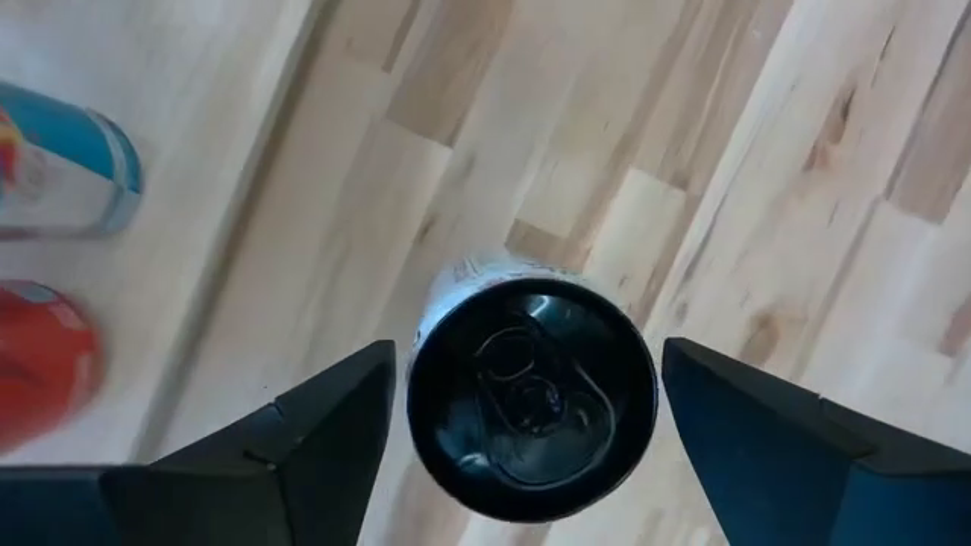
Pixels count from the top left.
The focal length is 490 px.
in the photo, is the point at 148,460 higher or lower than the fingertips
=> Lower
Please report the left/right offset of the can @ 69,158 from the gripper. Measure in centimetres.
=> Left: 14.6 centimetres
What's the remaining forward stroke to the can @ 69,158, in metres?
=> 0.064 metres
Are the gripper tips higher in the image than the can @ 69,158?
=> No
